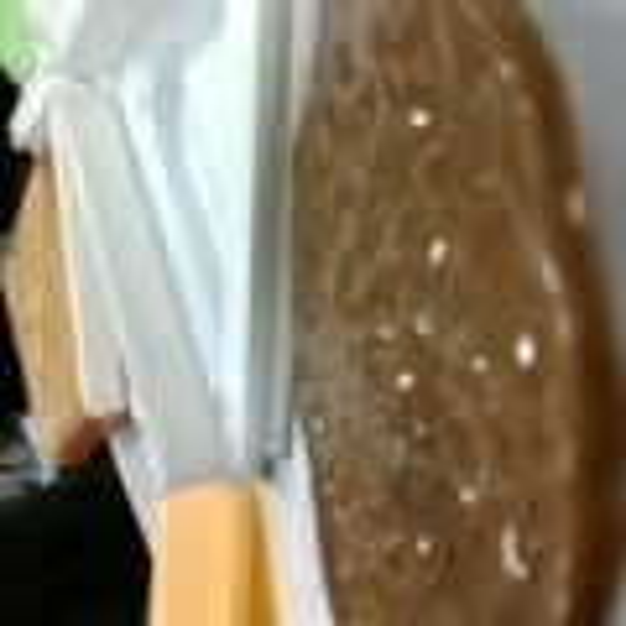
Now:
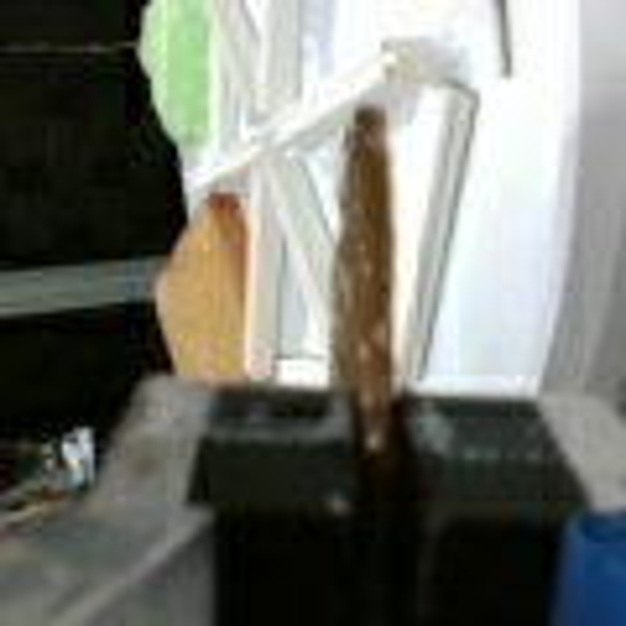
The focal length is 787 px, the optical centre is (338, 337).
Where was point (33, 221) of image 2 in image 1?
out of view
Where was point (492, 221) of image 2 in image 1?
hidden
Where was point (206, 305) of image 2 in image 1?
[48, 302]
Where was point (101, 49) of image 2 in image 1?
out of view
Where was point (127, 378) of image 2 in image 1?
hidden
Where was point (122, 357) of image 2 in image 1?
hidden
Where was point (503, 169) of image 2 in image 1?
hidden
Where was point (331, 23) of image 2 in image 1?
out of view
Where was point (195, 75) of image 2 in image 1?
out of view
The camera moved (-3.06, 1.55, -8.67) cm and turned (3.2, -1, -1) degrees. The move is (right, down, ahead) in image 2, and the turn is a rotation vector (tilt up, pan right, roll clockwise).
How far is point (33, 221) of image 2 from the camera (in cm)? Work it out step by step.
Same point in image 1: out of view, so can't triangulate
Depth by eye ≈ 77.2 cm
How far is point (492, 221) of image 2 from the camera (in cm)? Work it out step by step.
Same point in image 1: hidden, so can't triangulate
Depth by eye ≈ 17.6 cm
